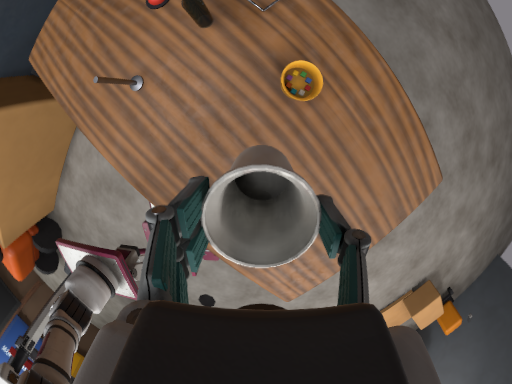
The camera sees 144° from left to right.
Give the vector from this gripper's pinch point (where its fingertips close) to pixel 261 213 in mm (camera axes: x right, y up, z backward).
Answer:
(1, -5, -62)

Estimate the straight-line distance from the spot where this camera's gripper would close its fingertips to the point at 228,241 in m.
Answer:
0.033

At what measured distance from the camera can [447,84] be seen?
3.553ft

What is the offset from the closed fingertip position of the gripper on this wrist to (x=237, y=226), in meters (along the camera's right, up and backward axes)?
(-0.019, -0.012, -0.031)

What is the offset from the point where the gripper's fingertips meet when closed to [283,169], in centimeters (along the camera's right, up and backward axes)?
(1.1, 2.8, 2.3)

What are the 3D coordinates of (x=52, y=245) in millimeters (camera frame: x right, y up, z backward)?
(-2529, -665, -1563)

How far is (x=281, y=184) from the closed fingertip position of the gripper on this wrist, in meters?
0.085

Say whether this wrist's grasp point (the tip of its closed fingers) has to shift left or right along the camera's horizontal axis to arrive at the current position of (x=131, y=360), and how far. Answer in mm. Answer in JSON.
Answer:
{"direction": "left", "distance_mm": 16}

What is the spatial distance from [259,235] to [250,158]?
0.204 feet

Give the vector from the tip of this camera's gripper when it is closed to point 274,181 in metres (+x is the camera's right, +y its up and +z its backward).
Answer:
(0.015, 0.026, -0.077)

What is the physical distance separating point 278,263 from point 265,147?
0.103 m

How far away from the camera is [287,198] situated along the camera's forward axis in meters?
0.191

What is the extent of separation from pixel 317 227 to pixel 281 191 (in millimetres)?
93

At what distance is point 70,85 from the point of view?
1.520 ft

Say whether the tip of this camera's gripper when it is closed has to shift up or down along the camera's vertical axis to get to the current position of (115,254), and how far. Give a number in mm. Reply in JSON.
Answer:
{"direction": "down", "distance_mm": 166}

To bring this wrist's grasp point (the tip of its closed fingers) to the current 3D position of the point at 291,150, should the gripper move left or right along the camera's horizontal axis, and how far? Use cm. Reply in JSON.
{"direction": "right", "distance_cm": 9.8}

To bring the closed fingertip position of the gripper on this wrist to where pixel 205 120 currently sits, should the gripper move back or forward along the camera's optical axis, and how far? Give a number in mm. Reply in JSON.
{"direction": "forward", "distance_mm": 406}

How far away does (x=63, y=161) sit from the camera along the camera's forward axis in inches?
55.61

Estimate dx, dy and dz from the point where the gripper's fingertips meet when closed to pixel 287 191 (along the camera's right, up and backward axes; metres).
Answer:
(0.027, 0.016, -0.068)

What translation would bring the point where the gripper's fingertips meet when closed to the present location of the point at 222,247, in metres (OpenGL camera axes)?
(-0.027, -0.023, -0.006)
